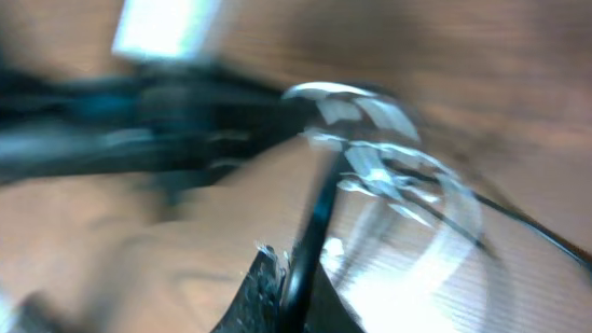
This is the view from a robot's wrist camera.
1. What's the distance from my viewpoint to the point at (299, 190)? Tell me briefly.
I'd estimate 346 mm.
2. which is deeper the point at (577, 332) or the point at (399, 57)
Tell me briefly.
The point at (399, 57) is deeper.
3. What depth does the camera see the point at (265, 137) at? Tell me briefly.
Estimated at 205 mm.
